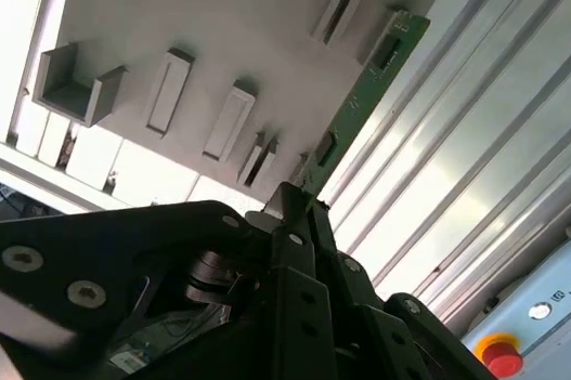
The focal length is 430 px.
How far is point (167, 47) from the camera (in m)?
0.278
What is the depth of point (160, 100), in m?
0.288
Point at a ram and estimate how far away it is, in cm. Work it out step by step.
Pixel: (358, 101)
Edges: (302, 189), (416, 15)
Size in pixels = √((416 − 302)² + (189 − 15)²) = 208 px
Real size ≈ 7.0 cm
Depth = focal length × real size ÷ size in pixels = 430 × 7.0 ÷ 208 = 14.5 cm
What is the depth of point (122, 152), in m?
0.326
